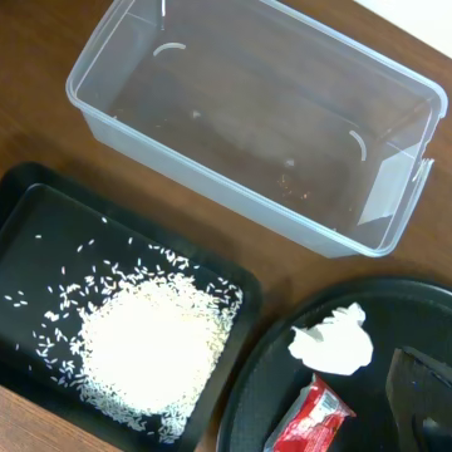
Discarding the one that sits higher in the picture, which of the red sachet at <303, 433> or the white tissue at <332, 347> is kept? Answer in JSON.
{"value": "the red sachet"}
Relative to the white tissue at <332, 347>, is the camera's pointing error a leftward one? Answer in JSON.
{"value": "yes"}
